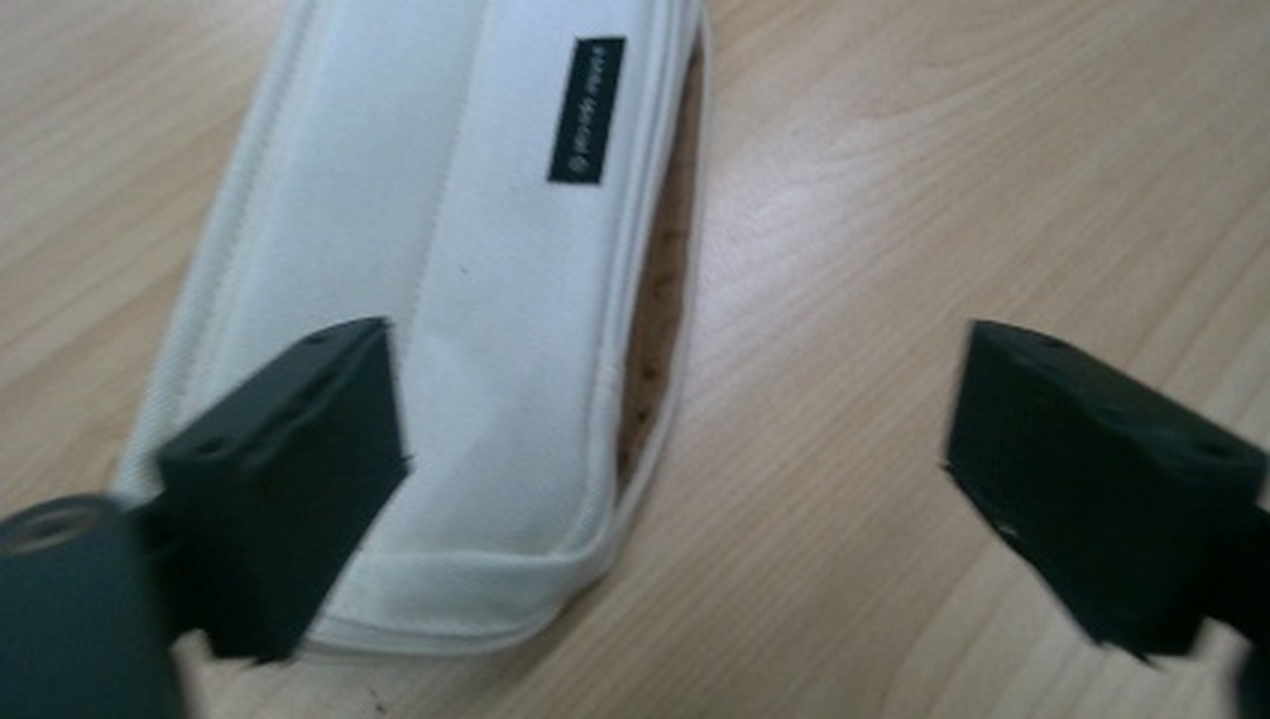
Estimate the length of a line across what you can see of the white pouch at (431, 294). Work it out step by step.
True size ≈ 14.1 cm
Edge pixels: (213, 216), (675, 382)
Size in the image = √((675 − 213)² + (382 − 216)²) = 491 px
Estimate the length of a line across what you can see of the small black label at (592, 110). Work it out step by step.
True size ≈ 1.5 cm
Edge pixels: (565, 105), (612, 114)
Size in the image = √((612 − 565)² + (114 − 105)²) = 48 px
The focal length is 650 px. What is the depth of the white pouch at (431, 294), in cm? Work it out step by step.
Depth = focal length × true size / size in the image = 650 × 14.1 / 491 = 18.7 cm
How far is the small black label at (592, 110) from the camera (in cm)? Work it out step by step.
Depth = focal length × true size / size in the image = 650 × 1.5 / 48 = 20.3 cm
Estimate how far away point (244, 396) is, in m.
0.07
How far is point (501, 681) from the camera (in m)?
0.15
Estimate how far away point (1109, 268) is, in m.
0.19
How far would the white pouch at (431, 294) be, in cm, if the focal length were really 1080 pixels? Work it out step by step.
Depth = focal length × true size / size in the image = 1080 × 14.1 / 491 = 31.0 cm
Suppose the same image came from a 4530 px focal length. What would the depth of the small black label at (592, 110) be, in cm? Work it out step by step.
Depth = focal length × true size / size in the image = 4530 × 1.5 / 48 = 141.6 cm
